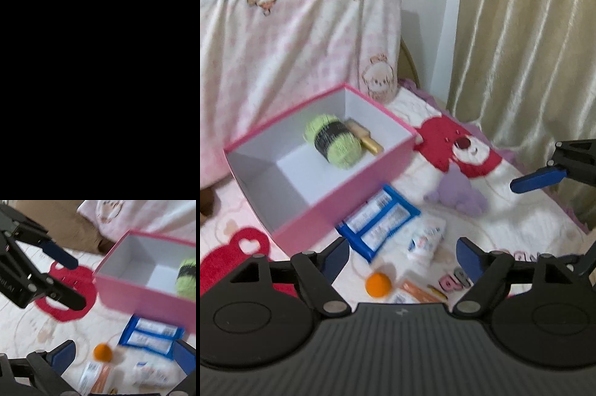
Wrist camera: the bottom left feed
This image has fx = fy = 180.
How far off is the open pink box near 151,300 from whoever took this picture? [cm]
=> 36.8
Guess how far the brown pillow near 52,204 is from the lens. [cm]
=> 60.9
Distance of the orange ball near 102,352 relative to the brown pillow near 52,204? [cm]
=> 59.9
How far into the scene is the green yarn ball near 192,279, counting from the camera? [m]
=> 0.411
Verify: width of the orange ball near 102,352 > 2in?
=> No.
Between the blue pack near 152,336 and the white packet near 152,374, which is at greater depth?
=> blue pack
